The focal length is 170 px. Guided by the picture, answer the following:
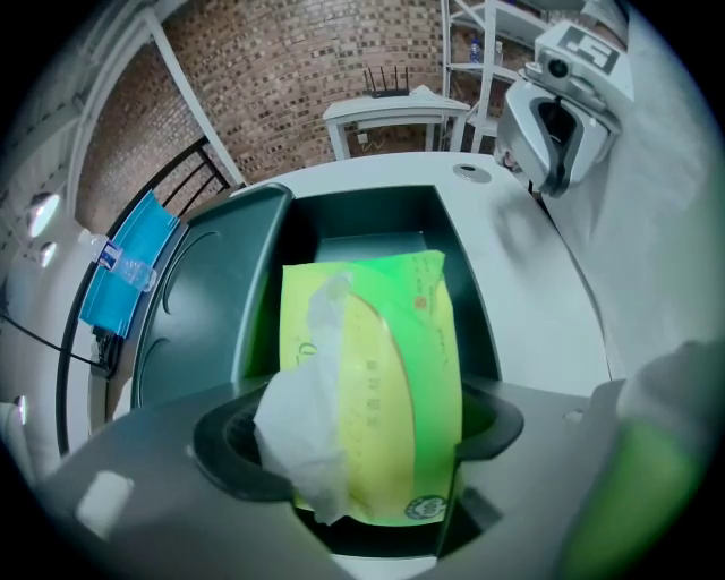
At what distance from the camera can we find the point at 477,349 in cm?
8.1

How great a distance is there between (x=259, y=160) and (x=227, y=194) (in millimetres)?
1703

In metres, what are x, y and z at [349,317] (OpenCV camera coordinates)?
(-0.006, 0.015, 0.080)

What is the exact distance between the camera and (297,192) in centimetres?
26.1

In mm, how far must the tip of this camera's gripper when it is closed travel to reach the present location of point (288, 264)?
98

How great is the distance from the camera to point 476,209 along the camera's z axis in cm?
18.5

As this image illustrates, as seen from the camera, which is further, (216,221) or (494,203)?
(494,203)

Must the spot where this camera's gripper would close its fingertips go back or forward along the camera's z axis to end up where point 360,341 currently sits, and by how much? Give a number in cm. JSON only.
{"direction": "back", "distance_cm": 3.7}

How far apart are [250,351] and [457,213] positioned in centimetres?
24.2

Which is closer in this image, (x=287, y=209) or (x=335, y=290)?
(x=335, y=290)

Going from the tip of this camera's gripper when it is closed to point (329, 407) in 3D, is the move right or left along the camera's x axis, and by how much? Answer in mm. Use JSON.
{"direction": "left", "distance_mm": 21}

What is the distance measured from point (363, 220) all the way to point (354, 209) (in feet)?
0.051

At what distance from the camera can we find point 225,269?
0.103 metres

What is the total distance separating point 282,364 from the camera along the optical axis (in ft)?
0.258

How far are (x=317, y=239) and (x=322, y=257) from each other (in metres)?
0.023

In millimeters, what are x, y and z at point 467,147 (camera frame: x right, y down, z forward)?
(1041, -1380, 1239)

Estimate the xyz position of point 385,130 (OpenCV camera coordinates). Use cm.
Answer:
(21.6, -141.6, 121.1)

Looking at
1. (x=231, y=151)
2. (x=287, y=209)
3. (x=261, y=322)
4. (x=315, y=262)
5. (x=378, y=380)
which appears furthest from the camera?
(x=231, y=151)

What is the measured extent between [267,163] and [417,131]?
5.086ft

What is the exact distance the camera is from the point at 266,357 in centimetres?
9.1

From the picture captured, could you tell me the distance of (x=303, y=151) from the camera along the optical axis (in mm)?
1409

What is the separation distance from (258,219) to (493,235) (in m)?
0.240

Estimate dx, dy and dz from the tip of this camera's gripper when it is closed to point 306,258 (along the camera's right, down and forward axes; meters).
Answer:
(-0.061, -0.081, 0.048)

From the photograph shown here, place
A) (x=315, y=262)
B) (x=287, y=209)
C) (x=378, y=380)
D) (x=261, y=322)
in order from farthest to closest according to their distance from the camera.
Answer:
(x=315, y=262) → (x=287, y=209) → (x=261, y=322) → (x=378, y=380)

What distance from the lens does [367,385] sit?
0.062m

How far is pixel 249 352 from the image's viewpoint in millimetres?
79
